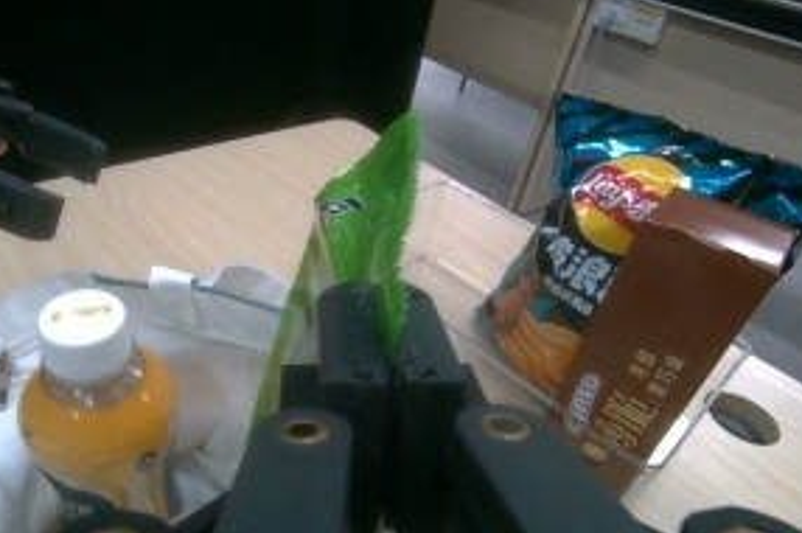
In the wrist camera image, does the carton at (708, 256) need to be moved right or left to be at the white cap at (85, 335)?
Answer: left
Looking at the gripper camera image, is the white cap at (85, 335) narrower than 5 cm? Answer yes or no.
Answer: yes
